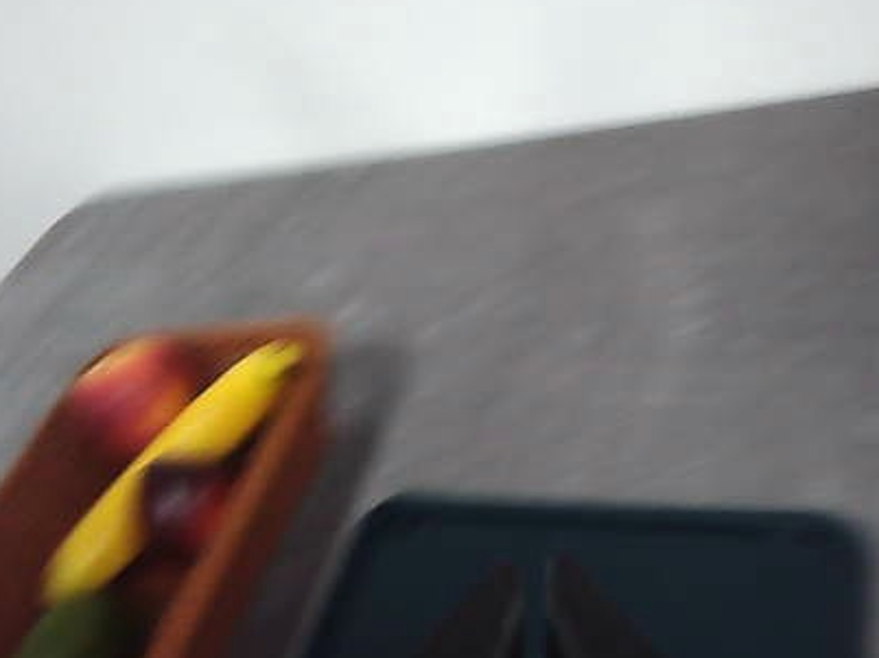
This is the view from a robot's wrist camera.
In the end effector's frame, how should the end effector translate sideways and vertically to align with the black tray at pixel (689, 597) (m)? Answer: The gripper should go 0.073 m to the right and 0.195 m down.
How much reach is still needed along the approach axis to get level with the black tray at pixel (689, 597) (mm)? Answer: Estimated 275 mm.
